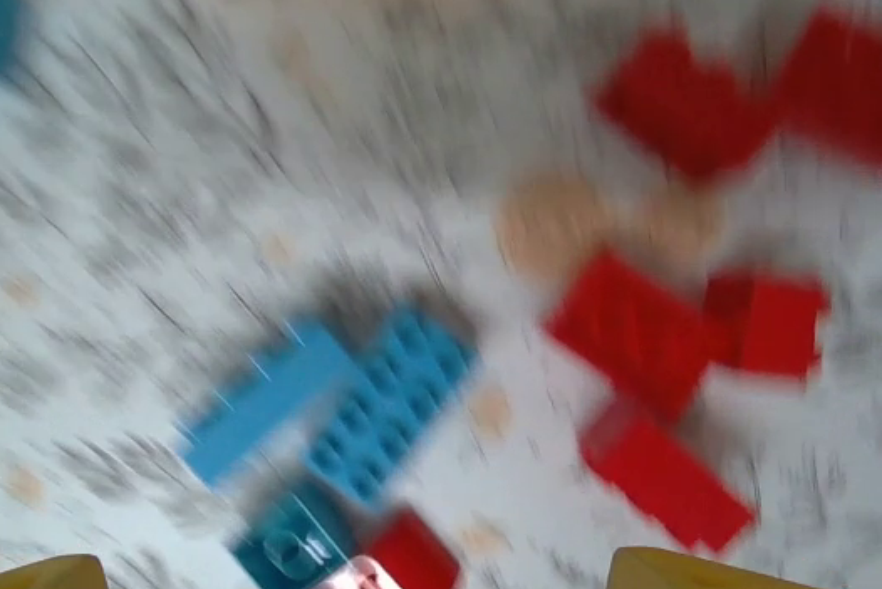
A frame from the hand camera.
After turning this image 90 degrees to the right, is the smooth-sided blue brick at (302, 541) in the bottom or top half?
Top.
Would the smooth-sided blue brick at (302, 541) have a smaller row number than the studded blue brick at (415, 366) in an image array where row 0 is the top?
No.
